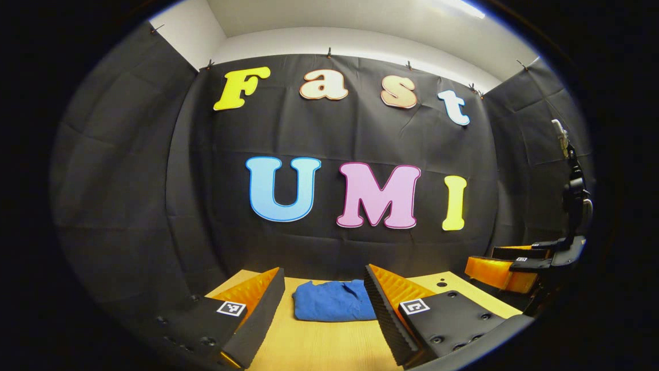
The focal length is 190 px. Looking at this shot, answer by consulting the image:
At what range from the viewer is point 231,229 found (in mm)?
773

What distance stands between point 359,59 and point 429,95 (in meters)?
0.461

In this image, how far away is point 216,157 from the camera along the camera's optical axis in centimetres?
79.0

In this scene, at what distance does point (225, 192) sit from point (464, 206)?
1.198 m

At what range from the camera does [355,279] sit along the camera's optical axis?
0.758 m

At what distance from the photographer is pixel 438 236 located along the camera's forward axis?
0.737 meters

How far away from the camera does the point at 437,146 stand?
2.585 ft

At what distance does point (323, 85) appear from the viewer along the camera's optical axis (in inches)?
31.76

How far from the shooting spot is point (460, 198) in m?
0.758

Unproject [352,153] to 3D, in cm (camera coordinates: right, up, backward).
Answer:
(10.3, 16.2, -79.0)

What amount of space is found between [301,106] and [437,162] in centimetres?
72.7

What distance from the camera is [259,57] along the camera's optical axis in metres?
0.815

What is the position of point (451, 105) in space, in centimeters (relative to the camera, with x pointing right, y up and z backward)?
(70.4, 52.8, -78.6)

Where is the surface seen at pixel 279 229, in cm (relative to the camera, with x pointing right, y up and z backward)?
(-21.9, -22.1, -76.1)

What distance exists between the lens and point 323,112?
2.640 feet

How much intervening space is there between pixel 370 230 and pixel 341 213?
156 millimetres

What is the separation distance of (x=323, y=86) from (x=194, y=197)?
36.56 inches

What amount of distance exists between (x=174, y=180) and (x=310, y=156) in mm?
720
